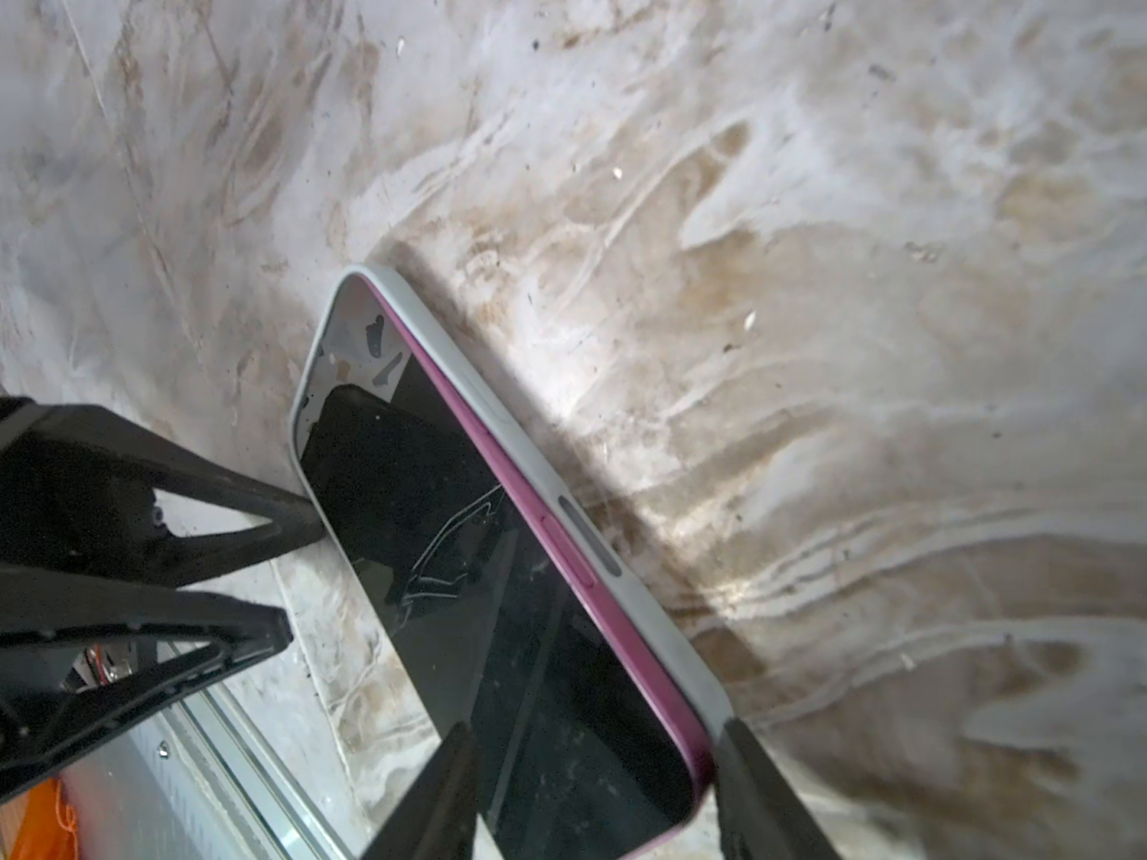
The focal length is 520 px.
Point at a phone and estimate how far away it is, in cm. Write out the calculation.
Position in the image: (539, 645)
Edge pixels: (341, 281), (652, 844)
Size in the image = √((652 - 341)² + (844 - 281)²) = 643 px
True size ≈ 15.1 cm
Depth = focal length · true size / size in the image = 520 · 15.1 / 643 = 12.2 cm
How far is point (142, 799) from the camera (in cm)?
35.9
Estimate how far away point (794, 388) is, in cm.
9.2
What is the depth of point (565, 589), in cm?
10.7
